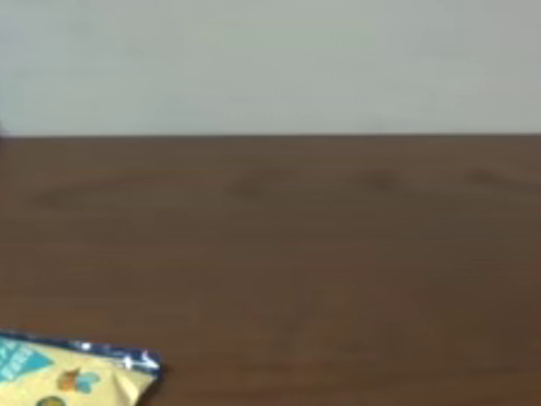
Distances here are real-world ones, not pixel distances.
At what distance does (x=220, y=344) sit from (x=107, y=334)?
5.8 centimetres

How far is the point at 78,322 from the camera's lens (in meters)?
0.397

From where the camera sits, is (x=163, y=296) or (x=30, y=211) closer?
(x=163, y=296)

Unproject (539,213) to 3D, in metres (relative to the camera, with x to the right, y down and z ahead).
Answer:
(0.169, 0.008, 0.508)

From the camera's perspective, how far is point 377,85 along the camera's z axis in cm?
60.7

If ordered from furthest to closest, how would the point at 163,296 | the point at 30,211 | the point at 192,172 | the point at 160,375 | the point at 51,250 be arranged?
the point at 192,172
the point at 30,211
the point at 51,250
the point at 163,296
the point at 160,375

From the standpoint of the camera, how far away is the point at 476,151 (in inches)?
23.43

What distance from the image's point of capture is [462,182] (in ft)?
1.802

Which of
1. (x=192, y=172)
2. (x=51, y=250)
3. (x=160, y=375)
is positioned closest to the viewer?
(x=160, y=375)

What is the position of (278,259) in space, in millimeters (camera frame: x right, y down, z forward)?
(4, 33, 455)

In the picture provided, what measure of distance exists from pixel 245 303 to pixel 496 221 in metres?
0.181

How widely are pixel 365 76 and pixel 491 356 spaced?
0.921 ft

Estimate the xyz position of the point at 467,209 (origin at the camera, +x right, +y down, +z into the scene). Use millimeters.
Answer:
(125, 5, 513)

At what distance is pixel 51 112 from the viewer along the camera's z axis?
0.603 metres

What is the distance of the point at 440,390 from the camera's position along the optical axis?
35.8cm

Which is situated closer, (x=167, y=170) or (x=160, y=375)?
(x=160, y=375)

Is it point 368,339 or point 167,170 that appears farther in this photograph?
point 167,170

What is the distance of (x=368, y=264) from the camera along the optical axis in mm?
451

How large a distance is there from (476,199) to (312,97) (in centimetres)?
15.3

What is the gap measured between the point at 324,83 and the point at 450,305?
0.241 m

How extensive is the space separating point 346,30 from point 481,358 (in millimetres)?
292

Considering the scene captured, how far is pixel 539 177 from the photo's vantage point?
1.820 feet

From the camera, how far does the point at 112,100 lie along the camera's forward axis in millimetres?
601
